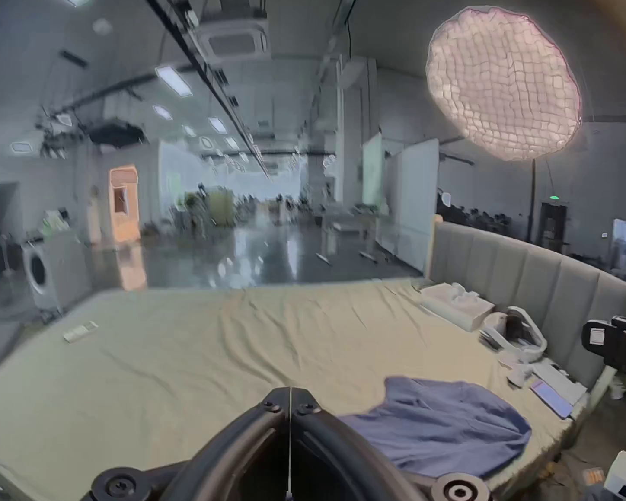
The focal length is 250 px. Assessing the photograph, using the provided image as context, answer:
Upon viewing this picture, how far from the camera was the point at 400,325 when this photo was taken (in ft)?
2.736

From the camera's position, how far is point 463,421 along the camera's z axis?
1.216 ft

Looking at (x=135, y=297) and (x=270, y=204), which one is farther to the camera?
(x=270, y=204)

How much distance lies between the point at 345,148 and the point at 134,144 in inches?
235.17

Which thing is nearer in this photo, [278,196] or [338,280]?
[338,280]

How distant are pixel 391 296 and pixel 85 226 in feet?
25.619

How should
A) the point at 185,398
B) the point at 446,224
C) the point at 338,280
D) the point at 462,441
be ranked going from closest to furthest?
the point at 462,441, the point at 185,398, the point at 446,224, the point at 338,280

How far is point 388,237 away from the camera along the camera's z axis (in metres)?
4.369

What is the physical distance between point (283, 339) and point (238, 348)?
143 mm

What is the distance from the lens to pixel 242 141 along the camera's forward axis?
691.5 cm

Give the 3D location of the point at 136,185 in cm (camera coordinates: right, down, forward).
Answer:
(-504.8, -206.5, 581.6)

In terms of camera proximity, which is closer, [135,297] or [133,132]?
[135,297]

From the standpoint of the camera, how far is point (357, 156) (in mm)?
6037

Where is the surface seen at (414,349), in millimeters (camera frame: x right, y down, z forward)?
(321, 298, 679)

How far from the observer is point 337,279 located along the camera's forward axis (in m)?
2.885

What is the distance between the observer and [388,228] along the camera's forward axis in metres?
4.384

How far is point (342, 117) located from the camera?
226.61 inches

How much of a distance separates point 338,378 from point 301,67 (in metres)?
7.363

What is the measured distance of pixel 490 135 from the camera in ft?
3.410

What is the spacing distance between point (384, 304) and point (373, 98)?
6698 mm

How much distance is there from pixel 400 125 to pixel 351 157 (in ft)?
6.326

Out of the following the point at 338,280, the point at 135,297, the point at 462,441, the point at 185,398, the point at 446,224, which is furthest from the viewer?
the point at 338,280

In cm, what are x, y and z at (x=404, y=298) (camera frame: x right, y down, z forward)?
(42.5, 21.4, 108.0)
